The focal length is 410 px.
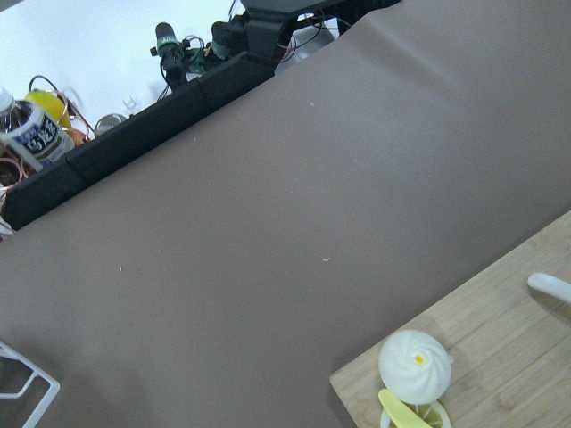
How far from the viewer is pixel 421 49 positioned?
57.1cm

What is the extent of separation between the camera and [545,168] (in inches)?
18.13

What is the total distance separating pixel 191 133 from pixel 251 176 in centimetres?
11.3

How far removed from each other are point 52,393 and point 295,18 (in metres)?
0.57

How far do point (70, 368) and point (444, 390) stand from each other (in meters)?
0.36

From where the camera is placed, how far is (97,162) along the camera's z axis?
0.51 meters

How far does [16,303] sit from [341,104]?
0.46m

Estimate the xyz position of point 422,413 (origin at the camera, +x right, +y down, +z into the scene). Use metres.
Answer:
(0.114, 0.164, 0.345)

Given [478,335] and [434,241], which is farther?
[434,241]

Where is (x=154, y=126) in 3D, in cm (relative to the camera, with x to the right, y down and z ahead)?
(-16.6, -11.5, 52.6)

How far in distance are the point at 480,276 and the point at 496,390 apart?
0.336 ft

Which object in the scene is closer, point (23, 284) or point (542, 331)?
point (542, 331)

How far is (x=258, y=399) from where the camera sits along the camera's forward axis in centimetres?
38.7

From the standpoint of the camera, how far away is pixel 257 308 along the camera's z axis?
428 millimetres

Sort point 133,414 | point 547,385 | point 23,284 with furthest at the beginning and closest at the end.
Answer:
point 23,284, point 133,414, point 547,385

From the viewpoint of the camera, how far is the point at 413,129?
0.51 meters

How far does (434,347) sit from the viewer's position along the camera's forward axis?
13.53 inches

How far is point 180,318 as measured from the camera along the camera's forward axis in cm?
43.4

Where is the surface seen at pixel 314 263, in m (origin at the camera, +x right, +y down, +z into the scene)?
(0.031, 0.050, 0.444)

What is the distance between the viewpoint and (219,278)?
0.45 meters

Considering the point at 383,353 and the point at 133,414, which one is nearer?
the point at 383,353

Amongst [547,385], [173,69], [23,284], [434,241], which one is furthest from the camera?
[173,69]

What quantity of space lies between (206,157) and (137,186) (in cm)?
9.4
